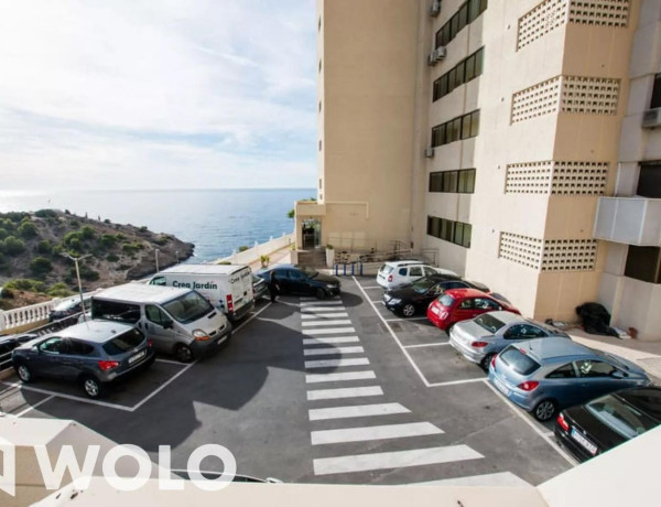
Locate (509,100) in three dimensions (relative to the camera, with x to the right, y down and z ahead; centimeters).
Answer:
(808, -688, 1620)

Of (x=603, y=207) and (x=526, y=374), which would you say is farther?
(x=603, y=207)

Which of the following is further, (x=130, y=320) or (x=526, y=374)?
(x=130, y=320)

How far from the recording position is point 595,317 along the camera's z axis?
1444 cm

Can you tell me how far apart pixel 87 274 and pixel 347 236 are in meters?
42.2

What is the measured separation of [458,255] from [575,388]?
43.2 feet

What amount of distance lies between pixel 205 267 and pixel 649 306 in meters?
16.9

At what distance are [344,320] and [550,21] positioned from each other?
47.1 feet

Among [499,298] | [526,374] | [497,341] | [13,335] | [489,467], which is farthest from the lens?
[499,298]

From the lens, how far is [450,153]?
22.6 m

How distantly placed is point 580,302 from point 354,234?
16.0 meters

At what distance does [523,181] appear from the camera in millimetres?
15617

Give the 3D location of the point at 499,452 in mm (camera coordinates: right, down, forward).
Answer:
(3629, 4267, 7707)

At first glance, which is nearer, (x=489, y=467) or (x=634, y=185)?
(x=489, y=467)

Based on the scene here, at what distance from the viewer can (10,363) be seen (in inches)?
437

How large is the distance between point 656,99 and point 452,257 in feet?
38.7

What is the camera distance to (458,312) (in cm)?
1342

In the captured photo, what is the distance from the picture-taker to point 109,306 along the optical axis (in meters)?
12.1

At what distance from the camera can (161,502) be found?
1498 mm

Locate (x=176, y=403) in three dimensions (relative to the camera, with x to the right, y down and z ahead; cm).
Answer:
(-403, 394, 942)

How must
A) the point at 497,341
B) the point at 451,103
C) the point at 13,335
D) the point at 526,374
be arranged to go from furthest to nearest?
the point at 451,103, the point at 13,335, the point at 497,341, the point at 526,374

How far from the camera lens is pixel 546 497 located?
158cm

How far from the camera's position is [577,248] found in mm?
14633
